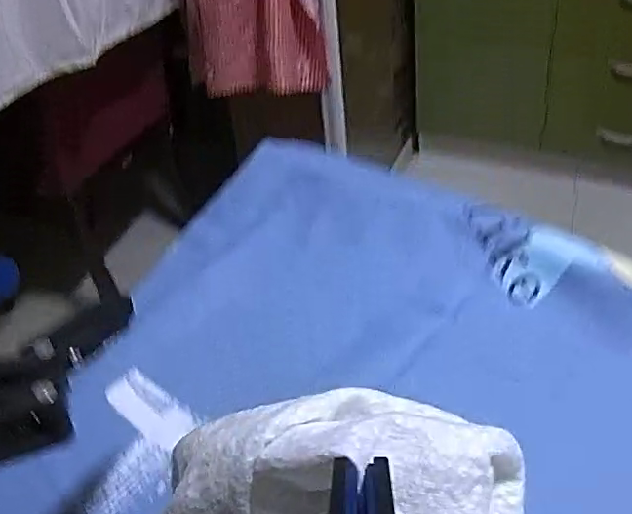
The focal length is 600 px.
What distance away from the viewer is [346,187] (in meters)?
0.47

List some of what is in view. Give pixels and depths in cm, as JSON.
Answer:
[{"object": "paper towel", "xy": [286, 472], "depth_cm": 12.9}, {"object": "cloth", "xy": [608, 433], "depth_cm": 28.3}]

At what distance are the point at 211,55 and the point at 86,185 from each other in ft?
1.26

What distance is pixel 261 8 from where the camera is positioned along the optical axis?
44.53 inches

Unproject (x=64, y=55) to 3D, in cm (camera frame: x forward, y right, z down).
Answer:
(94.3, -43.6, -36.0)

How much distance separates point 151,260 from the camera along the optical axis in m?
1.67

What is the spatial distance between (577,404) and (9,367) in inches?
10.95

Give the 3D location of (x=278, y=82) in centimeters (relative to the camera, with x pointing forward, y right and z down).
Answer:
(120.0, -7.9, -36.0)

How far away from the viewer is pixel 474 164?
6.110ft

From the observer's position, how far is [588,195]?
1679 mm

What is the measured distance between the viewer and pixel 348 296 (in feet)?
1.28

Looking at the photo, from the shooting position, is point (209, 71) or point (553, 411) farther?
point (209, 71)

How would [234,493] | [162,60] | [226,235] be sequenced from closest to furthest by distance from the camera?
[234,493] → [226,235] → [162,60]

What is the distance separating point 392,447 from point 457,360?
0.714ft

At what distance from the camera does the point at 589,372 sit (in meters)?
0.32

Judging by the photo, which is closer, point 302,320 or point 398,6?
point 302,320

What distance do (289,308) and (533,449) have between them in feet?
0.59

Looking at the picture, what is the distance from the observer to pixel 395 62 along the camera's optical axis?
1.63 metres
